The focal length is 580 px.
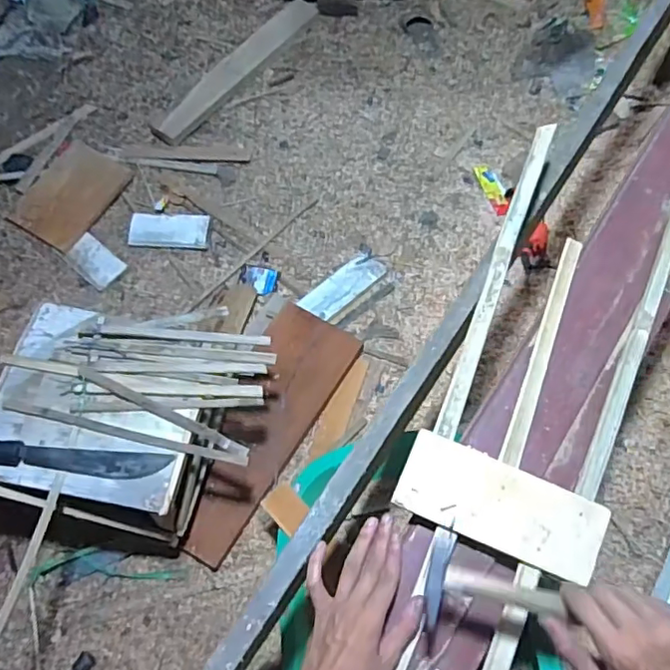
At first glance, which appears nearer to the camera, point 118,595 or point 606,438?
point 606,438

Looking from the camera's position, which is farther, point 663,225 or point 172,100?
point 172,100

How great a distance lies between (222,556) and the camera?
1.14m

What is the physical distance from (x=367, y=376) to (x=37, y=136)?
1.15 metres

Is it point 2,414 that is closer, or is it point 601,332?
point 601,332

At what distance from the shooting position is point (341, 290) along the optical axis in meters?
1.37

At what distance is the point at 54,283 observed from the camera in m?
1.44

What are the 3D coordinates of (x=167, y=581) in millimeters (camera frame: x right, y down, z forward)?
(-330, 488, 1148)

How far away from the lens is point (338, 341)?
4.148 ft

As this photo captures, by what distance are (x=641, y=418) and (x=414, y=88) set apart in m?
1.10

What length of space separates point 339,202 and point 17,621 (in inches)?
44.39

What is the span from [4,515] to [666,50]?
1963 millimetres

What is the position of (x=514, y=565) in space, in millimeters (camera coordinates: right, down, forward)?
(179, 229, 558)

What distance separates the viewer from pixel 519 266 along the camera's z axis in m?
1.32

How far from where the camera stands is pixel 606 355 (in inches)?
25.68

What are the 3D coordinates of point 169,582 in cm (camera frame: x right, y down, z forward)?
(-32.4, 49.0, 114.7)

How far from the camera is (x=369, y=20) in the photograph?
1732mm

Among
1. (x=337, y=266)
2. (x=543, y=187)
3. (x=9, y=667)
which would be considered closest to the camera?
(x=543, y=187)

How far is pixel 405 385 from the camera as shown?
0.70 metres

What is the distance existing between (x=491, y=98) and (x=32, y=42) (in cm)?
133.9

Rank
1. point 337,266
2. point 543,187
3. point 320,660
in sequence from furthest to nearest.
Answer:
1. point 337,266
2. point 543,187
3. point 320,660

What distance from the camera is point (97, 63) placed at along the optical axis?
172.7 cm

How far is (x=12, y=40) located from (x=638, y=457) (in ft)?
6.48
